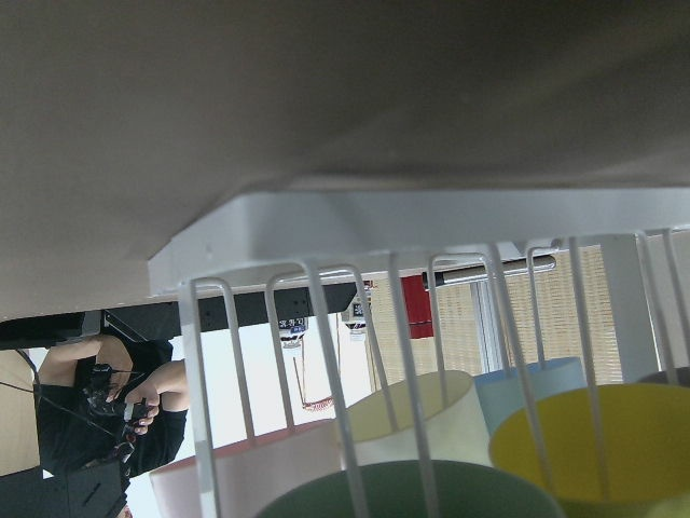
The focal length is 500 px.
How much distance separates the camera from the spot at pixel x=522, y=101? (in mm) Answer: About 72 mm.
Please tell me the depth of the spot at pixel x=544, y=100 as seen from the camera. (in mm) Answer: About 72 mm.
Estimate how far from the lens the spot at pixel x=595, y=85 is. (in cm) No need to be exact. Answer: About 7 cm.
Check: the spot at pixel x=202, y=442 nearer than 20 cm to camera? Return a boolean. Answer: True
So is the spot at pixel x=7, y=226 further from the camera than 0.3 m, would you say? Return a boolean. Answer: False
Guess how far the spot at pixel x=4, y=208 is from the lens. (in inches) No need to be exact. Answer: About 4 in.
